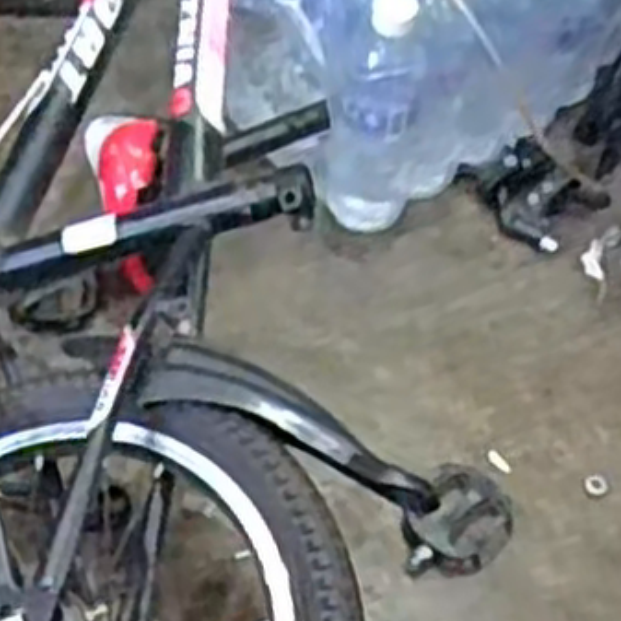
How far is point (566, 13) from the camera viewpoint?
3.533 ft

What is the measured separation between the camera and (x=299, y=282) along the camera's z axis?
1.071 metres

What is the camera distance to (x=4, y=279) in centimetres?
90.9

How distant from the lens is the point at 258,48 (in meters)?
1.102

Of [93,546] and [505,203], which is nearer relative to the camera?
[93,546]

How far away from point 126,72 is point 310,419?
49.4cm

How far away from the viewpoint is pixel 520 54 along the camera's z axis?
1075 millimetres

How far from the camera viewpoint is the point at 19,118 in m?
0.949

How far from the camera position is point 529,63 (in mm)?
1088

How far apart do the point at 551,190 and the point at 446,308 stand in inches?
5.43

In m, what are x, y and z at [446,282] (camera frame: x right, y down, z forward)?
(0.114, -0.022, 1.089)

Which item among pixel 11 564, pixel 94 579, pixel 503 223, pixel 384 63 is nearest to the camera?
pixel 11 564

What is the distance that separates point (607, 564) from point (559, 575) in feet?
0.133

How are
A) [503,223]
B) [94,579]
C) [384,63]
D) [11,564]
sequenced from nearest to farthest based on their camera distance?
[11,564], [94,579], [384,63], [503,223]

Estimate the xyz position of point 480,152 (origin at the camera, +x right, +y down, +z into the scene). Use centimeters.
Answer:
(14.7, -13.6, 114.9)

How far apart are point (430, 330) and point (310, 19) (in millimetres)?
261

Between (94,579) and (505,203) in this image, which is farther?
(505,203)

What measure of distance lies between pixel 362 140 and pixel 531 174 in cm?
18.0

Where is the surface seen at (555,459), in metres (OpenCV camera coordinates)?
(0.188, 0.115, 0.988)

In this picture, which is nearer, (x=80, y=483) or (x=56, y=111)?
(x=80, y=483)

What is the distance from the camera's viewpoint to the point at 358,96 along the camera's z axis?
99.4cm

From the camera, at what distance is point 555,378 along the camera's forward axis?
3.398ft

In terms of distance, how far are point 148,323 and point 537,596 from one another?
35.1cm
